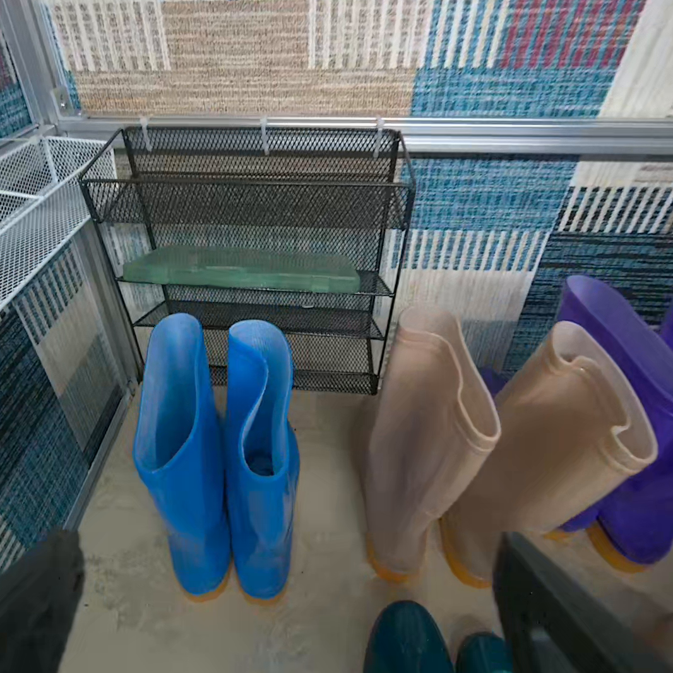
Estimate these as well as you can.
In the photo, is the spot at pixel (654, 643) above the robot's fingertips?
Nope.
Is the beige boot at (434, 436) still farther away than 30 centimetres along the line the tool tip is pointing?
Nope
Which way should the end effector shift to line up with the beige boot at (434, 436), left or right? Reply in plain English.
To bring the tool in line with the beige boot at (434, 436), nudge it right.
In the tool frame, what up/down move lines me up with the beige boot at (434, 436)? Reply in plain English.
The gripper's vertical error to the beige boot at (434, 436), expressed in its own frame, is 15.9 centimetres down.
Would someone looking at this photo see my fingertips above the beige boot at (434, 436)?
Nope.
